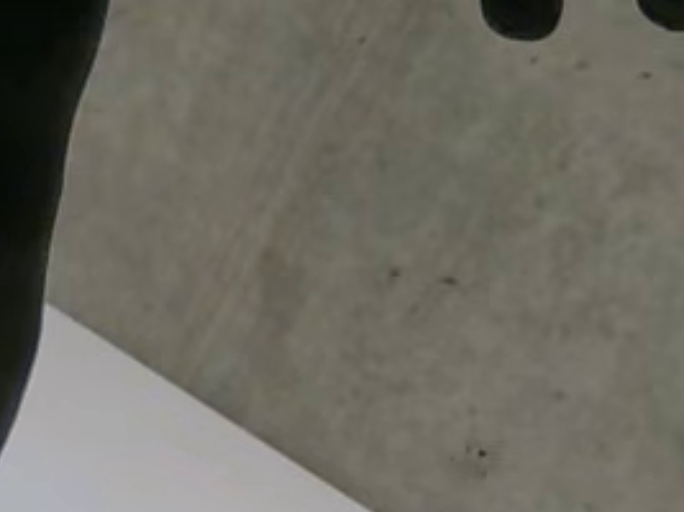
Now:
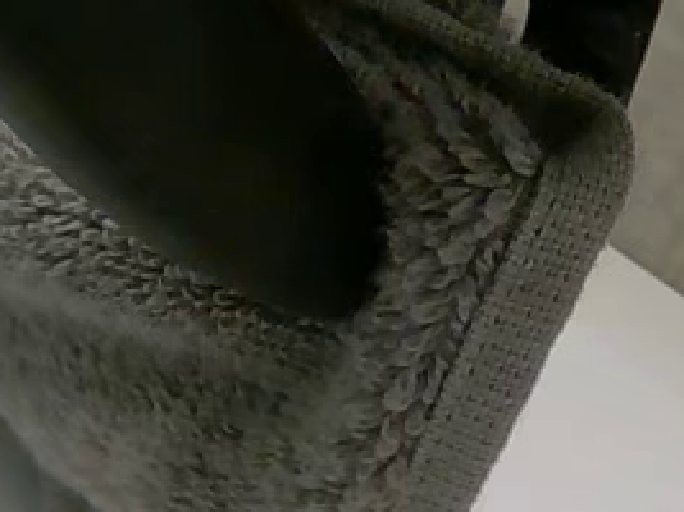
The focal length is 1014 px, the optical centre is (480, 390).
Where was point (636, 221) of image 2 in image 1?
[149, 327]
